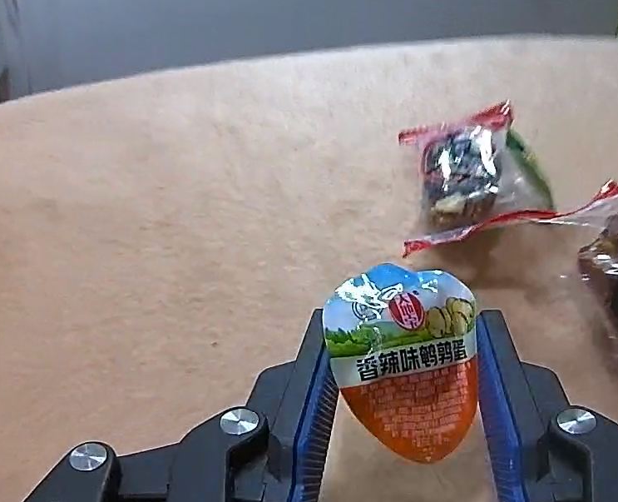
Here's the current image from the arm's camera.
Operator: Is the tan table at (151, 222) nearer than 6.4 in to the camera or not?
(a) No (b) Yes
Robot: (a) No
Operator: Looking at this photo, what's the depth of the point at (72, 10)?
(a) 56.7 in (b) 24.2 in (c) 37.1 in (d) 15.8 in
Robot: (b) 24.2 in
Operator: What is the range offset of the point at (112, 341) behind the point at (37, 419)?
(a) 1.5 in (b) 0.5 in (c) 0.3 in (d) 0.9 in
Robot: (d) 0.9 in
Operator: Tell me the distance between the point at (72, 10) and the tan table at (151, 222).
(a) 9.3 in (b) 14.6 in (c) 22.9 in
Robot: (c) 22.9 in
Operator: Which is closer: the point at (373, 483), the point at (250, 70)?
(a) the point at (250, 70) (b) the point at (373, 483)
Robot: (b) the point at (373, 483)
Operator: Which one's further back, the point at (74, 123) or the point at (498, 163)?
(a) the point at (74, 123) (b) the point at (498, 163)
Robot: (a) the point at (74, 123)
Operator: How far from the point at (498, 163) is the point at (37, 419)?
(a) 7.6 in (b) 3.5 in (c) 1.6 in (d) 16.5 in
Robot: (a) 7.6 in
